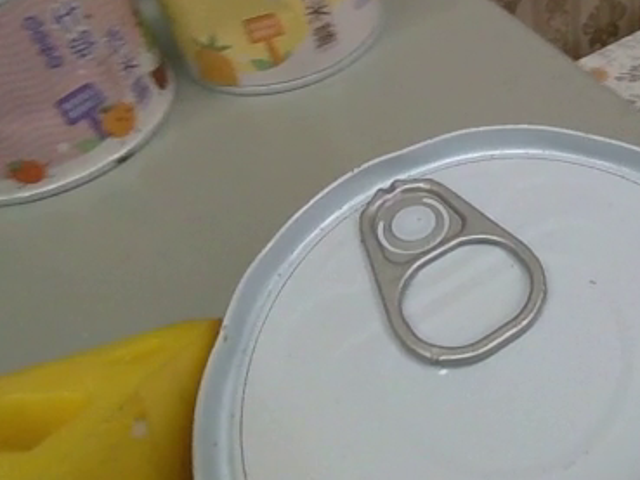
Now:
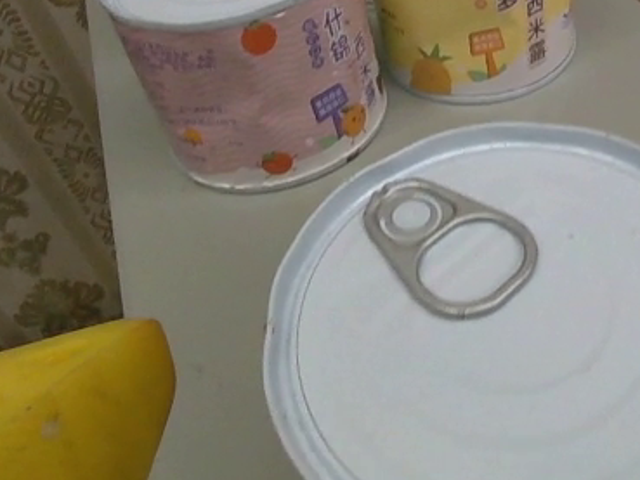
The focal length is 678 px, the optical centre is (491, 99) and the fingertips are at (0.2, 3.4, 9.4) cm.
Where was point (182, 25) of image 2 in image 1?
out of view
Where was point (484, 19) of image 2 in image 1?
[255, 5]
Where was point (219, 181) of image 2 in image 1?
out of view
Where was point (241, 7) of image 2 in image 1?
out of view
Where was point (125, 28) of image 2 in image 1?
out of view
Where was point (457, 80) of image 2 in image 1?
[241, 70]
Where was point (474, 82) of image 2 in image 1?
[259, 71]
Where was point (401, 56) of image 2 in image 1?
[184, 47]
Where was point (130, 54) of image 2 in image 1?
out of view
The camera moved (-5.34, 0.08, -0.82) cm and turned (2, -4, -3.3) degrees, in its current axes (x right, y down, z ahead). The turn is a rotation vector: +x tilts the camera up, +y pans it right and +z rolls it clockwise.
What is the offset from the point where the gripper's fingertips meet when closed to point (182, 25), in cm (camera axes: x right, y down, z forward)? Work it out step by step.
Match in image 1: out of view, so can't triangulate
Depth by eye ≈ 17.3 cm
Right of the camera = (x - centre x) × depth / focal length = (182 - 491) × 17.3 / 678 = -7.9 cm
Down from the camera = (y - centre y) × depth / focal length = (25 - 99) × 17.3 / 678 = -1.9 cm
Offset = (right, down, depth) - fingertips = (-7.9, -1.9, 17.3) - (0.2, 3.4, 9.4) = (-8.1, -5.3, 7.9) cm
Between the fingers? no
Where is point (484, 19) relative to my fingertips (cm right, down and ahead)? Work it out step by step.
Match in image 1: (255, 5)
Lens distortion: small
Corrected for the turn = (255, 5) rotated by (-2, 4, 3.3) degrees = (313, 19)
Shift in x = 313 - 484 = -171 px
Pixels from centre = 313 - 491 = -178 px
Depth = (focal length × move right - pixels from centre × move ahead) / shift = (678 × (-5.34) - (-178) × (-0.82)) / (-171) = (-3620.52 - 145.96) / (-171) = -3766.48 / (-171) = 22.0 cm
Right of the camera = (x - centre x) × depth / focal length = (484 - 491) × 22.0 / 678 = -0.2 cm
Down from the camera = (y - centre y) × depth / focal length = (19 - 99) × 22.0 / 678 = -2.6 cm
Offset = (right, down, depth) - fingertips = (-0.2, -2.6, 22.0) - (0.2, 3.4, 9.4) = (-0.4, -6.0, 12.6) cm
Between the fingers? no
